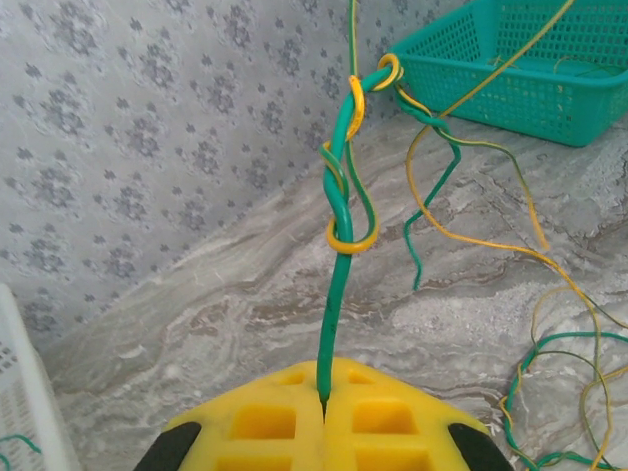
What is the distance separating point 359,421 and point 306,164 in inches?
23.59

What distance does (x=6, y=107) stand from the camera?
0.398 meters

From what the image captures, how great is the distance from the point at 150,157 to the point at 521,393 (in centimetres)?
47.6

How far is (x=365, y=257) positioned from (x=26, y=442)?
15.67 inches

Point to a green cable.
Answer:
(336, 295)

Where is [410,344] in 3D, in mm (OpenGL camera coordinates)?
(89, -101, -362)

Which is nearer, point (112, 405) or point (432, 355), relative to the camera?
point (432, 355)

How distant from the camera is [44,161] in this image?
0.436 m

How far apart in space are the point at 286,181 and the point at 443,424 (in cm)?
59.4

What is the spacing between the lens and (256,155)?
0.589 meters

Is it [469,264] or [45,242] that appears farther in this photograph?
[45,242]

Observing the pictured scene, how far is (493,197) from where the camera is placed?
1.538 feet

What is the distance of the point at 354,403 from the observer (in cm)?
7.0

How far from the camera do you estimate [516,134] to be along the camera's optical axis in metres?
0.545

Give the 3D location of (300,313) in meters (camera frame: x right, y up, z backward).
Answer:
(-0.015, -0.084, -0.425)

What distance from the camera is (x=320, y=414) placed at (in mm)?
66

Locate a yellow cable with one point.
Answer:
[353, 249]

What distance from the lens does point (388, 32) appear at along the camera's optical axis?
2.100 feet

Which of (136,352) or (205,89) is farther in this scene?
(205,89)
